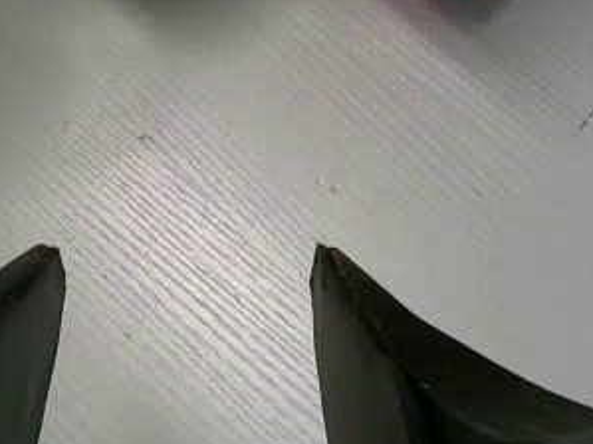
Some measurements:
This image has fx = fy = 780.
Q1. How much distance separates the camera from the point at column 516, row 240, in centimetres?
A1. It's roughly 31.7 cm from the lens.

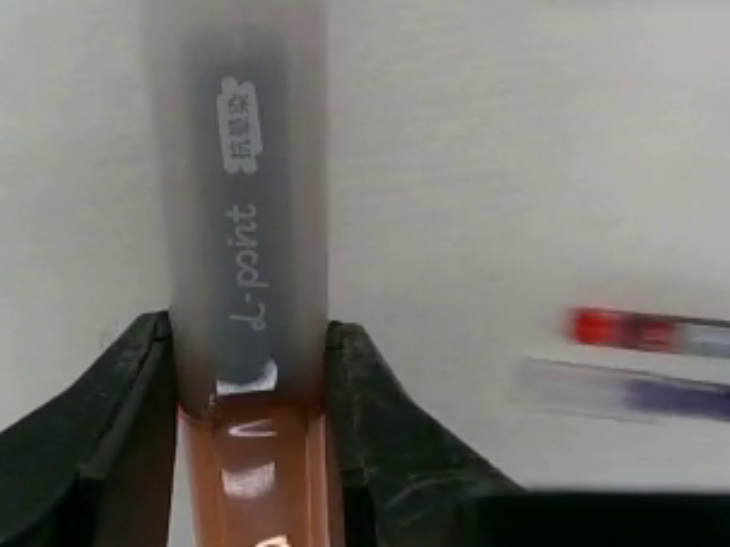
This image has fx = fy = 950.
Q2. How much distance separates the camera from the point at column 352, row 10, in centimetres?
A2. It's roughly 21.6 cm from the lens.

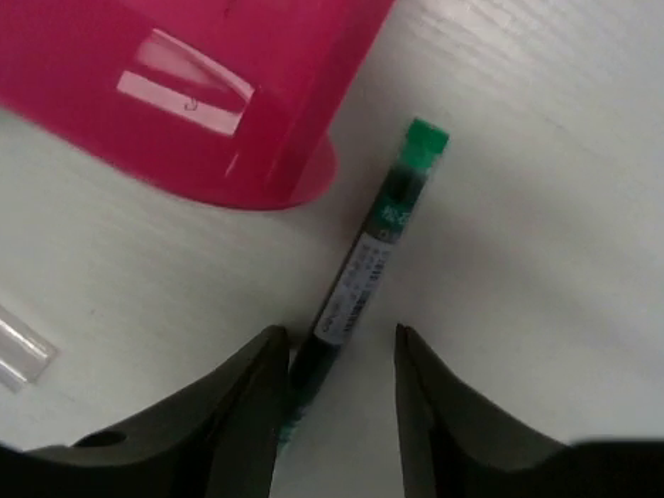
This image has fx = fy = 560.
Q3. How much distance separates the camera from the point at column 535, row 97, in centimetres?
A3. It's roughly 12.8 cm from the lens.

